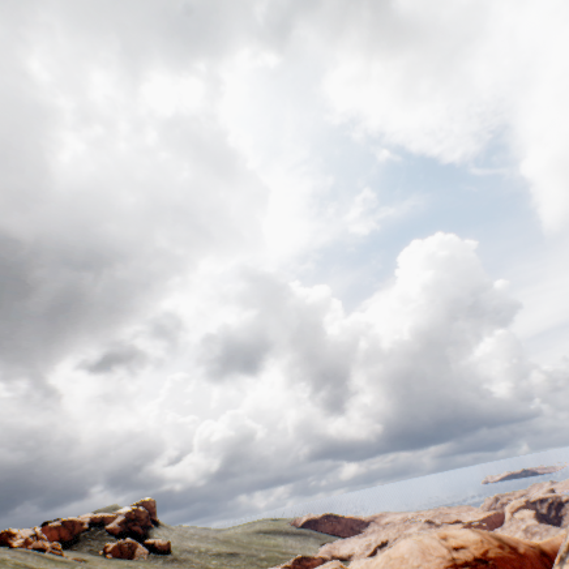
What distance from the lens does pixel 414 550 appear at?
1790 centimetres

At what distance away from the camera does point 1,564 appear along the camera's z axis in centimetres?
5641

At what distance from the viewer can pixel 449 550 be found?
17.4 metres

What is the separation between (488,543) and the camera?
17209mm

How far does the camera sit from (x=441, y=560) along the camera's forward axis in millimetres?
16950

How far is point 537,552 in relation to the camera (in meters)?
17.2

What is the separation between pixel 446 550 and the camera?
1742 cm

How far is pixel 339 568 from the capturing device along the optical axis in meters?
67.4
